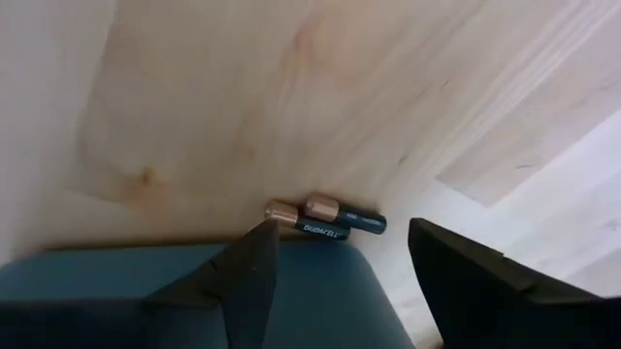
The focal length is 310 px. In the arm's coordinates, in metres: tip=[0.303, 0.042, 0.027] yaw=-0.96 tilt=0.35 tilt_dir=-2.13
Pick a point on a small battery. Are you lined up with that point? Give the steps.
Small battery: at (294, 222)
Spot straight below the gripper: (325, 168)
Gap right in the picture ≈ -0.015 m
Gap up in the picture ≈ -0.026 m
Picture right, in the arm's axes = (cos(yaw), sin(yaw)) = (cos(-0.96), sin(-0.96)) = (0.574, -0.819)
Picture up, in the arm's axes = (-sin(yaw), cos(yaw)) = (0.819, 0.574)
Move = gap right × picture right + gap up × picture up = -0.015 × (0.574, -0.819) + (-0.026) × (0.819, 0.574) = (-0.030, -0.003) m
Goal = tip + move = (0.303, 0.042) + (-0.030, -0.003) = (0.273, 0.039) m
Length of the move = √((-0.030)² + (-0.003)²) = 0.030 m
Lined up (within 0.02 m)? 0.030 ≥ 0.02, so no
